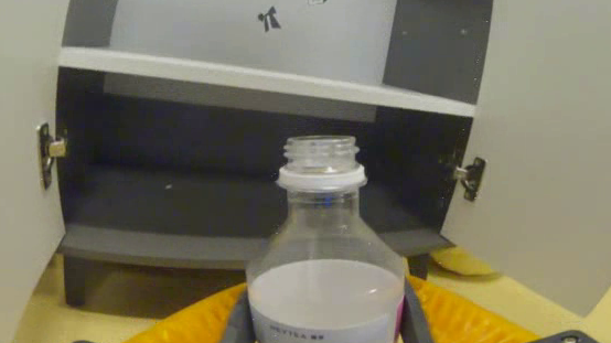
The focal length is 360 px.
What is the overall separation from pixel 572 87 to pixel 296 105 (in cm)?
41.8

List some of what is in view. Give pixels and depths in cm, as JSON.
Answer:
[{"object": "cabinet shelf", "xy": [259, 79], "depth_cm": 29.3}]

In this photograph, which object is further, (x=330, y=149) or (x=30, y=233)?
(x=30, y=233)

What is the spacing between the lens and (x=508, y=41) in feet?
1.167

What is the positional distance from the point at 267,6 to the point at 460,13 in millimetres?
314

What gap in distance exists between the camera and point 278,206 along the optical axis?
0.482 m

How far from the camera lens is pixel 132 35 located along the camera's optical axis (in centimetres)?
47.2

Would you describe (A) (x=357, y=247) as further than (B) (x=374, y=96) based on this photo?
No

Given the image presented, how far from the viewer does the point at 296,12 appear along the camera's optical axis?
0.539 metres

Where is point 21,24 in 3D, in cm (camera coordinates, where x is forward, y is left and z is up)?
(15.2, 18.5, 9.3)

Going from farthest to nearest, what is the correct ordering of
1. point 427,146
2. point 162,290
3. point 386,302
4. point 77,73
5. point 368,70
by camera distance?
point 368,70 → point 427,146 → point 162,290 → point 77,73 → point 386,302

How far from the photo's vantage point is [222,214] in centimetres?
43.4

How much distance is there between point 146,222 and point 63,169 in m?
0.116

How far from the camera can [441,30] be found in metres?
0.480

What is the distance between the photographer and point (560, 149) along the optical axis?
0.295 meters

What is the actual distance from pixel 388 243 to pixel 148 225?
0.283 meters

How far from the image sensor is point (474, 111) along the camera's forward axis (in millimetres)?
413

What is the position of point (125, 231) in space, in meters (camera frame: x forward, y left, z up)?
(0.345, 0.193, -0.081)
